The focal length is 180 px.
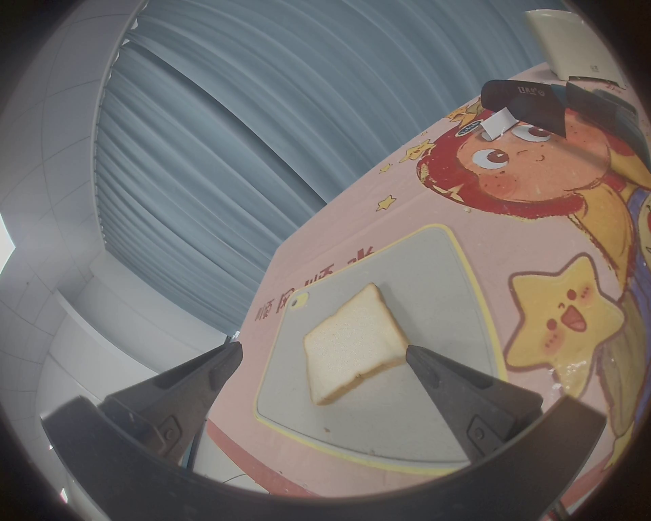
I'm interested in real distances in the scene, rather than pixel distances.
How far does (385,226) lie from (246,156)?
978 millimetres

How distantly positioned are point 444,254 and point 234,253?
156.2 centimetres

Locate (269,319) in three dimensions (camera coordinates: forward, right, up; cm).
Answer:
(31.6, -10.6, -11.1)

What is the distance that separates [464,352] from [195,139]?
1360 mm

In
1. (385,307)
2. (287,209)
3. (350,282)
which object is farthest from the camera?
(287,209)

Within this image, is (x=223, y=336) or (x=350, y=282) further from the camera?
(x=223, y=336)

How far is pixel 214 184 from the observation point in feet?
3.277

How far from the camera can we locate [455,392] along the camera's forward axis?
5.2 cm

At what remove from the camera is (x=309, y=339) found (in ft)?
0.579

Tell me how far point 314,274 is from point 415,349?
0.220 metres

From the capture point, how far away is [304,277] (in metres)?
0.311

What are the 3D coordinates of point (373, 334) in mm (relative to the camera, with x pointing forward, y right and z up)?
(127, 37, -57)

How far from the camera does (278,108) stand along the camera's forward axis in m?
0.700

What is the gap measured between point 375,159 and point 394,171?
2.142ft

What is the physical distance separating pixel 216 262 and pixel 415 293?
1.767 m

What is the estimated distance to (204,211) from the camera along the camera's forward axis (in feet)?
3.776

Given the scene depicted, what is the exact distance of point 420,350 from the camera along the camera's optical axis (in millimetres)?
84

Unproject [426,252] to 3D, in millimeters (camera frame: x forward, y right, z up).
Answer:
(151, 95, 8)

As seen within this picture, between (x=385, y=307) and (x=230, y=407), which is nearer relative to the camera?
(x=385, y=307)

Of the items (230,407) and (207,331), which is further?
(207,331)

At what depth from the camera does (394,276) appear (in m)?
0.162

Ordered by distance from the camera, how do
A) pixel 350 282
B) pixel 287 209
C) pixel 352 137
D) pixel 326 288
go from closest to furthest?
pixel 350 282
pixel 326 288
pixel 352 137
pixel 287 209

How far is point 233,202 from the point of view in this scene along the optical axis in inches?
42.87
